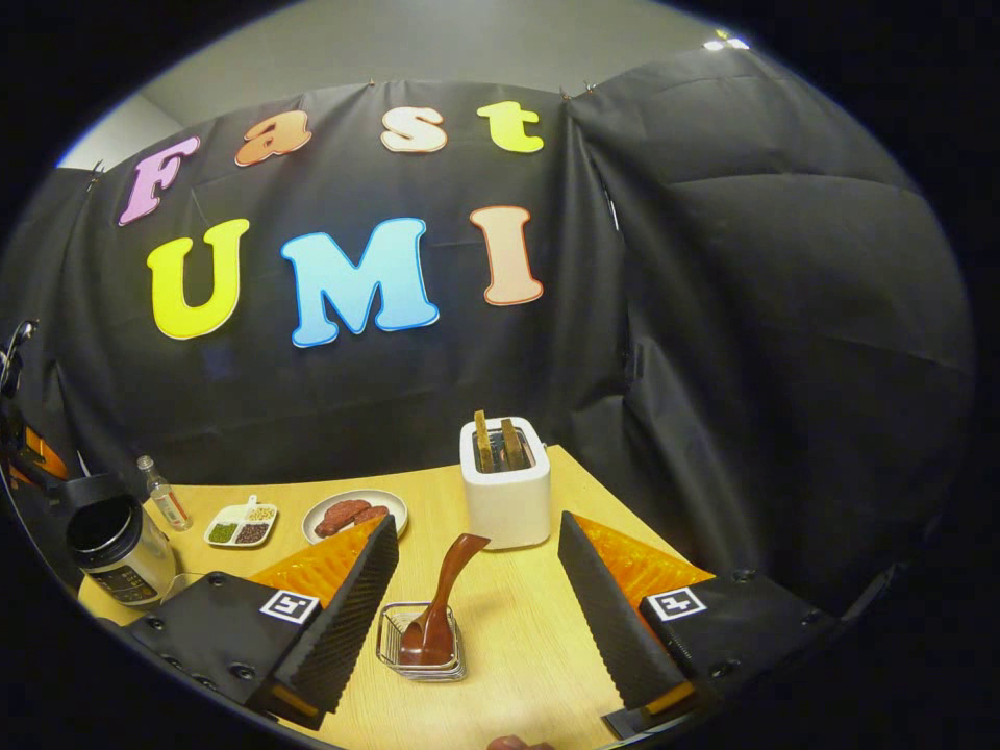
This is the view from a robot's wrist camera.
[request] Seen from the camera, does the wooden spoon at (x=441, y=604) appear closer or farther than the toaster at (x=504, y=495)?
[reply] closer
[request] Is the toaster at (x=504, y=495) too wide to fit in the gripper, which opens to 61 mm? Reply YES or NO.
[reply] YES
